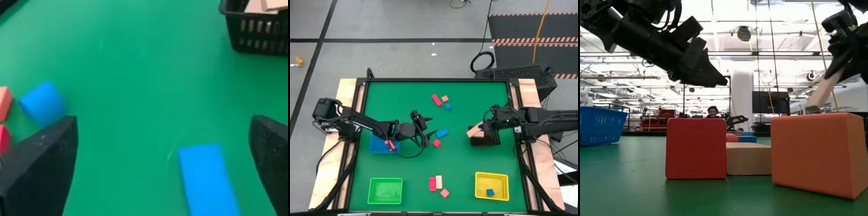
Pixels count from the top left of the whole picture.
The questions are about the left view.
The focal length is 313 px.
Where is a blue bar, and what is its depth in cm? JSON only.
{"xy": [209, 192], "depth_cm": 19.6}
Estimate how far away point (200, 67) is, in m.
0.299
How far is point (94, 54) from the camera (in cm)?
33.9
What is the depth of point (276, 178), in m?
0.090
